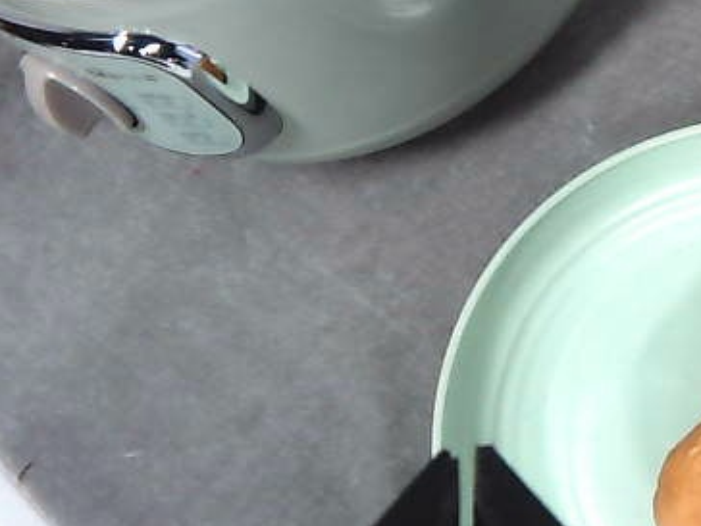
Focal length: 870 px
pixel (45, 130) distance from viewpoint (centimetres): 43.3
pixel (330, 442) z-depth (centimetres): 32.4
distance camera to pixel (386, 305) (centimetres): 33.0
farther target (pixel (197, 95), pixel (322, 199)): pixel (322, 199)
measured distance pixel (330, 442) to pixel (322, 199) (centimetres): 9.7
camera-to-pixel (129, 297) distance (centimetres): 38.3
camera range to pixel (366, 126) (centimetres): 29.9
